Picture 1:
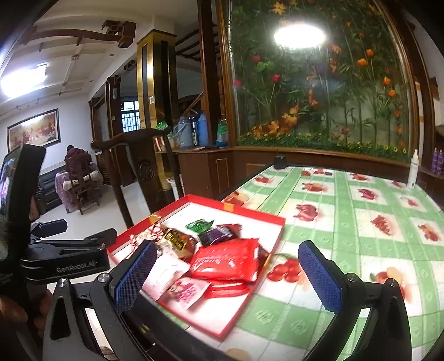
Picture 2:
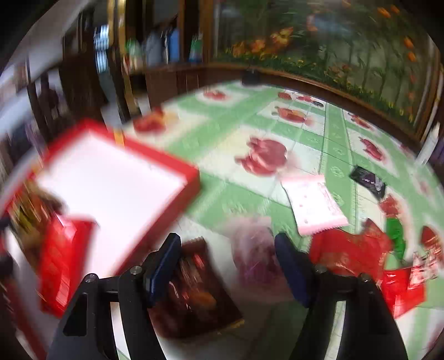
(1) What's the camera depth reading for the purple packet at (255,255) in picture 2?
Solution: 5 in.
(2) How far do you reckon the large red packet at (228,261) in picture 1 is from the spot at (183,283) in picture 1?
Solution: 3 in.
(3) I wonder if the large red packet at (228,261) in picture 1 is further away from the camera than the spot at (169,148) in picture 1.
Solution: No.
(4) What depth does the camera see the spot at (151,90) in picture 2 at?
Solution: 52 in.
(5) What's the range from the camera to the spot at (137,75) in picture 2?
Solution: 55 in.
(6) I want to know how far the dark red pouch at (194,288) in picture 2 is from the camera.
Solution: 4 in.
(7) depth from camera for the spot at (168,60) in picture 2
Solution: 48 in.
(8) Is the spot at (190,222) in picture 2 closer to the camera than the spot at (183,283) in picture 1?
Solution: Yes.
